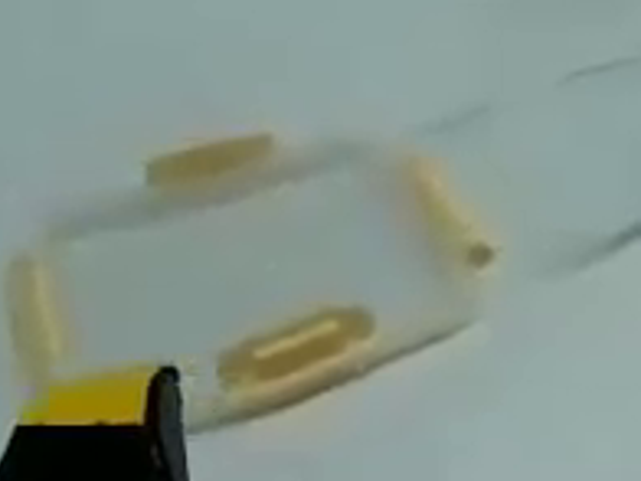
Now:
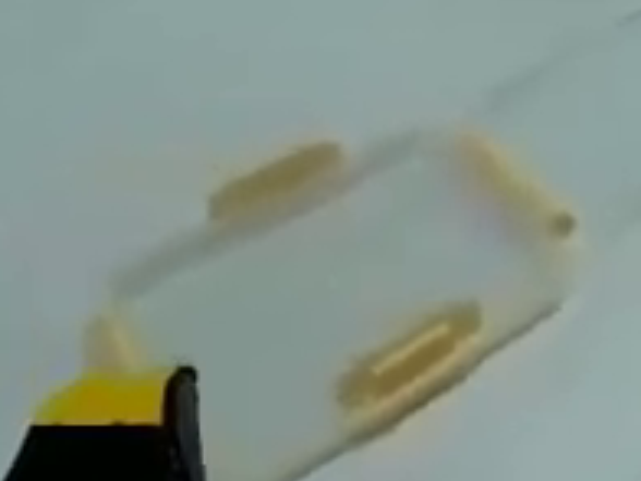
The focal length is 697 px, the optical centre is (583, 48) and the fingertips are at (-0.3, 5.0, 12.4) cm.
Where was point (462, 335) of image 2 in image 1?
[354, 337]
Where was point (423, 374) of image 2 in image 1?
[309, 367]
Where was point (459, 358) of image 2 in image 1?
[350, 358]
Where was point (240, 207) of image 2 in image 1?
[174, 180]
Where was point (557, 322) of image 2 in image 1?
[456, 345]
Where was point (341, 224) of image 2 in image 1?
[269, 216]
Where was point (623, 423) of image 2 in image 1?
[501, 454]
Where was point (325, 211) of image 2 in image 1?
[255, 201]
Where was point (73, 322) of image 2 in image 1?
[0, 254]
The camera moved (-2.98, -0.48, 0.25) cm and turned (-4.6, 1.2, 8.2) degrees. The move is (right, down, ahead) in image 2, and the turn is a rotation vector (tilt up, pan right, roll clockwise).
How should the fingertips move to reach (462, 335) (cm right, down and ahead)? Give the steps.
Match in image 1: (354, 337)
Lens distortion: too large to triangulate
Estimated depth ≈ 22.7 cm
Right of the camera ≈ -4.2 cm
Down from the camera ≈ 10.0 cm
Offset = (right, down, depth) − fingertips = (-4.2, 10.0, 22.7) − (-0.3, 5.0, 12.4) = (-3.9, 5.0, 10.3) cm
Between the fingers? no
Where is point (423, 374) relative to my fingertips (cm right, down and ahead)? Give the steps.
Match in image 1: (309, 367)
Lens distortion: too large to triangulate
Estimated depth ≈ 21.8 cm
Right of the camera ≈ -5.5 cm
Down from the camera ≈ 11.3 cm
Offset = (right, down, depth) − fingertips = (-5.5, 11.3, 21.8) − (-0.3, 5.0, 12.4) = (-5.2, 6.3, 9.4) cm
Between the fingers? no
